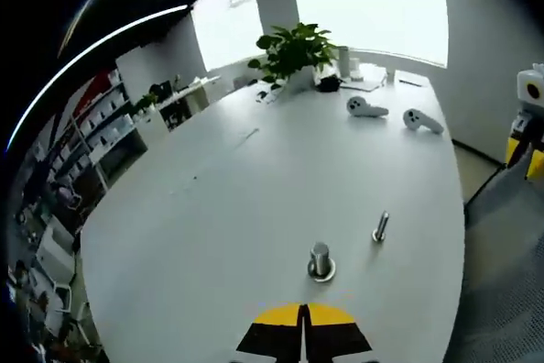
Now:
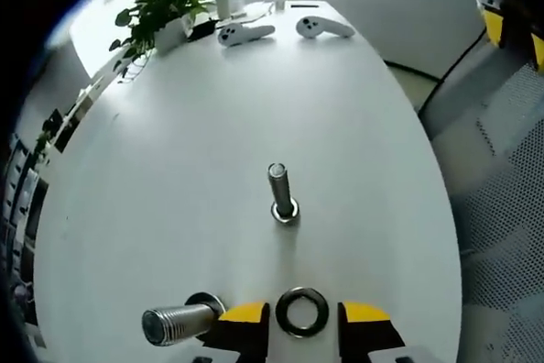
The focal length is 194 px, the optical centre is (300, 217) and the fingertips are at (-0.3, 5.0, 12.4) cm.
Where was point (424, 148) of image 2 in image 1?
[460, 239]
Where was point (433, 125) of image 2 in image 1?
[473, 216]
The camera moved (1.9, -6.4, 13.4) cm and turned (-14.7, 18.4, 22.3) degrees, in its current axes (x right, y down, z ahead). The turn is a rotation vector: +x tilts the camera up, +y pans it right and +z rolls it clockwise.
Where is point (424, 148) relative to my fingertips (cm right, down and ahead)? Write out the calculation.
Same point in image 1: (460, 239)
Lens distortion: too large to triangulate
Estimated depth ≈ 17.4 cm
Right of the camera ≈ 13.8 cm
Down from the camera ≈ -7.7 cm
From the fingertips = (right, down, depth) - fingertips = (13.8, -7.7, 17.4) - (-0.3, 5.0, 12.4) = (14.1, -12.7, 5.0) cm
Would closing now pinch that exact spot? no
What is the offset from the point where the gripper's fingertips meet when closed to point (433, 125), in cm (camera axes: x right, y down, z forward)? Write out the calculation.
Same point in image 1: (473, 216)
Lens distortion: too large to triangulate
Estimated depth ≈ 19.1 cm
Right of the camera ≈ 17.7 cm
Down from the camera ≈ -12.2 cm
From the fingertips = (right, down, depth) - fingertips = (17.7, -12.2, 19.1) - (-0.3, 5.0, 12.4) = (18.0, -17.2, 6.7) cm
Would closing now pinch that exact spot? no
